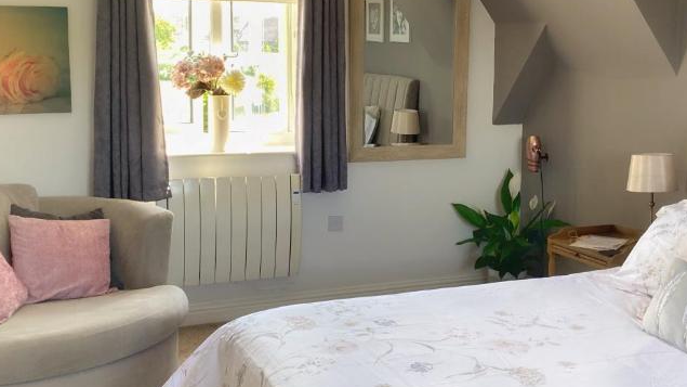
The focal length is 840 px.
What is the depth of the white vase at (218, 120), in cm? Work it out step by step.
Edge pixels: (219, 94), (219, 152)
Actual size ≈ 32.4 cm
Apparent size = 152 − 94 = 58 px
Distance from the camera = focal length × actual size / apparent size = 840 × 32.4 / 58 = 469.2 cm
